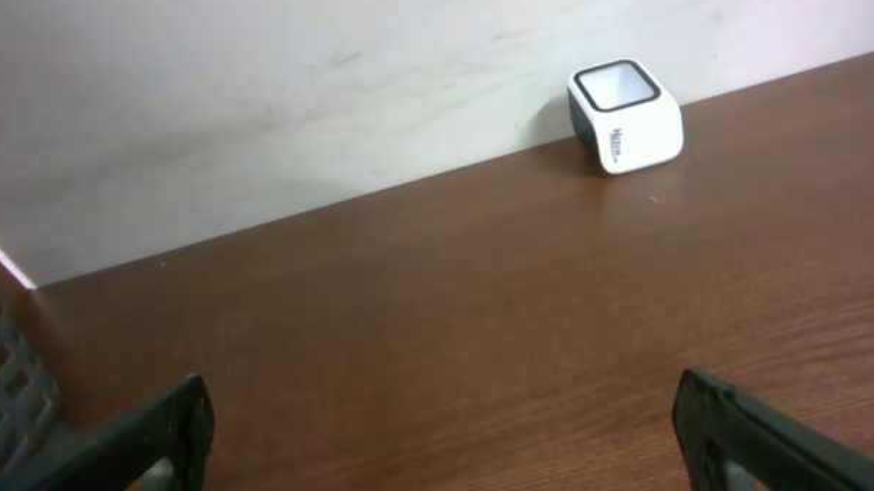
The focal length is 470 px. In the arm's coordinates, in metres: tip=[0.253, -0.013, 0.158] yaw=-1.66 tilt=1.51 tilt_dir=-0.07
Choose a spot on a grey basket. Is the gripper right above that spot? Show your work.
Grey basket: pixel (18, 383)
Where the gripper would land: below the image
Error right in the image ~ -0.323 m
Error up in the image ~ 0.157 m
Image right, in the arm's axes = (cos(yaw), sin(yaw)) = (cos(-1.66), sin(-1.66)) = (-0.089, -0.996)
Image up, in the arm's axes = (-sin(yaw), cos(yaw)) = (0.996, -0.089)
Move = error right * image right + error up * image up = -0.323 * (-0.089, -0.996) + 0.157 * (0.996, -0.089) = (0.185, 0.308) m
Goal = tip + move = (0.253, -0.013) + (0.185, 0.308) = (0.438, 0.295) m
Distance to move = sqrt(0.185**2 + 0.308**2) = 0.359 m
Lined up (within 0.02 m)? 0.359 >= 0.02, so no
